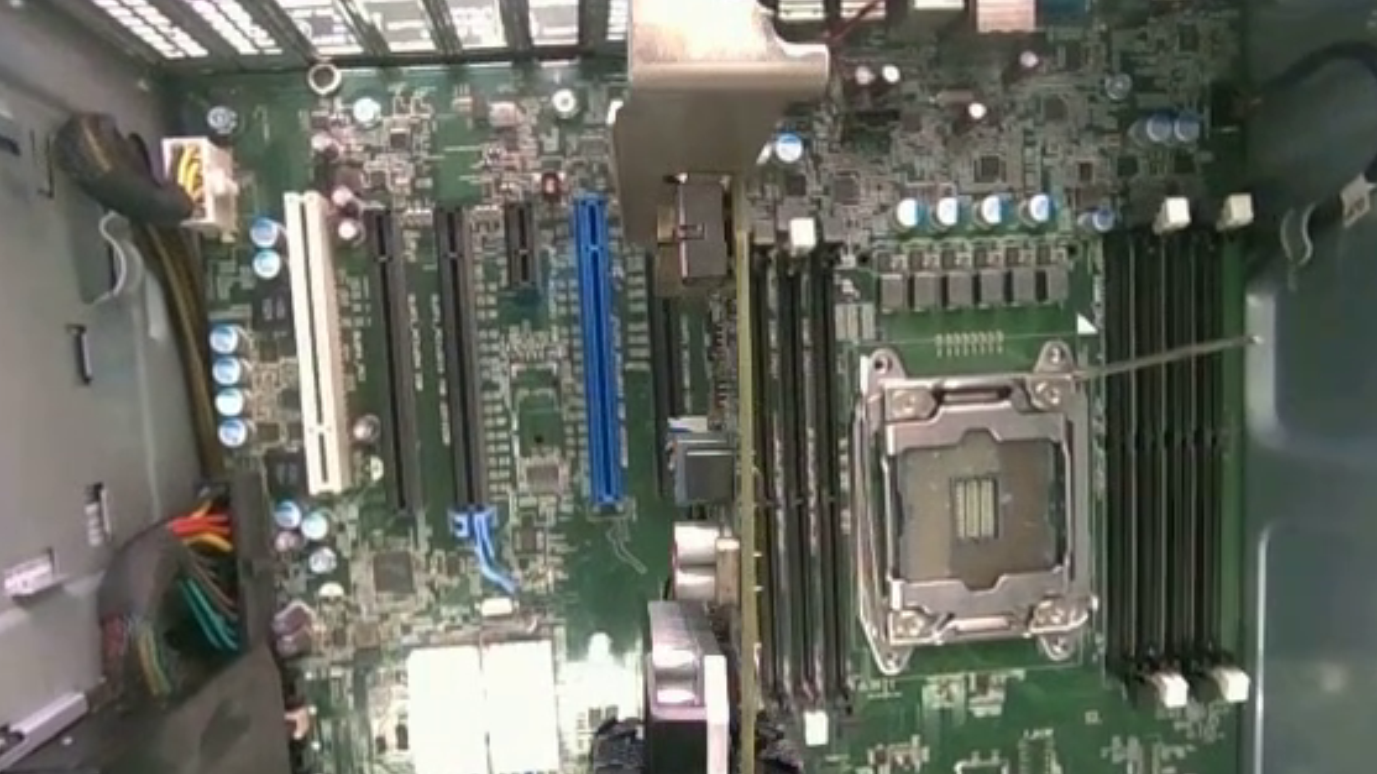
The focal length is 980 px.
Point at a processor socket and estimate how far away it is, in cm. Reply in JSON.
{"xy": [970, 488], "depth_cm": 30.6}
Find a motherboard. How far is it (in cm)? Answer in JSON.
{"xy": [468, 396], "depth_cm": 29.3}
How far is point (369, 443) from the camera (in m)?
0.292
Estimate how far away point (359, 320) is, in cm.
29.0
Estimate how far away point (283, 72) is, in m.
0.282
